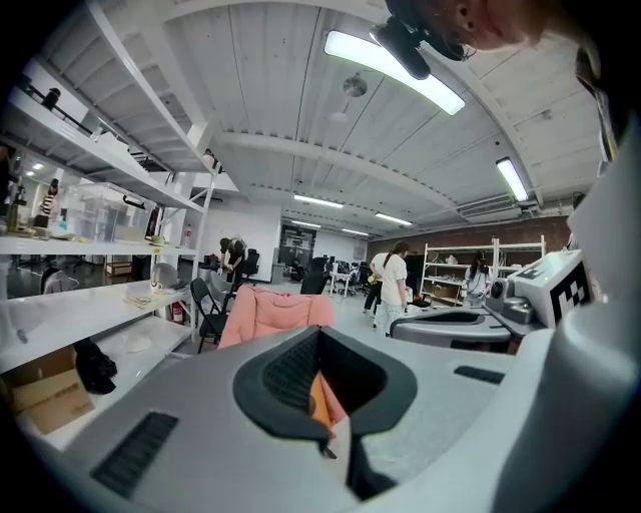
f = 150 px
Estimate the camera's range to the surface at [239, 222]. Give it in meters. Number only.
Answer: 4.69
From the camera, how far is the surface at [362, 146]? Give it in meters. Number only.
Answer: 2.01
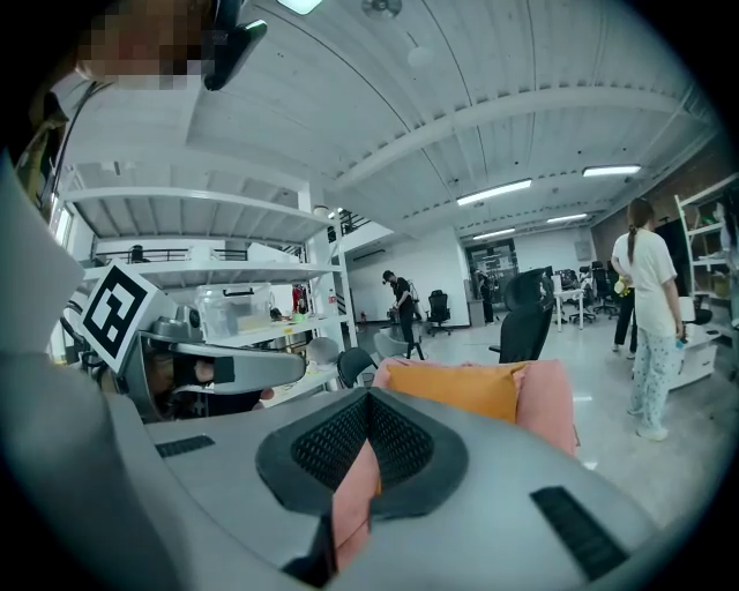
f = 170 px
Estimate the camera's range to the surface at [453, 272]. Give it in meters. Number only.
Answer: 4.37
From the camera, how far is the surface at [370, 156]? Give it in meters. Number only.
Answer: 1.81
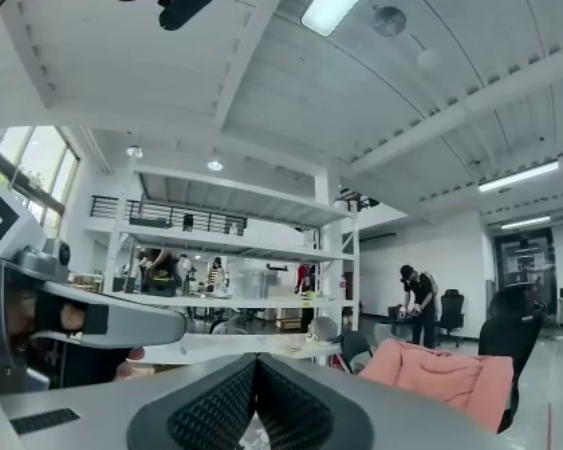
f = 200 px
Estimate the camera's range to the surface at [287, 130]. Give it in meters. Number only.
Answer: 2.35
From the camera, how far is the surface at [371, 220]? Give it in meters. Number only.
Answer: 4.73
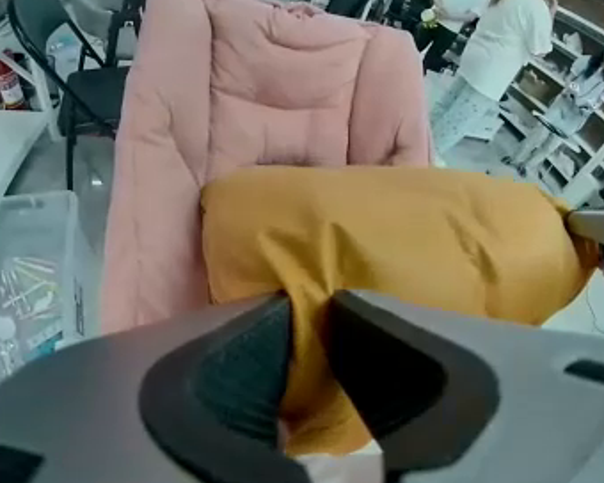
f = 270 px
Estimate the camera's range to the surface at [203, 167]. Give it in meters. Number only.
Answer: 0.51
From the camera, how far is the surface at [125, 324]? Give it in meters. Number only.
Answer: 0.31
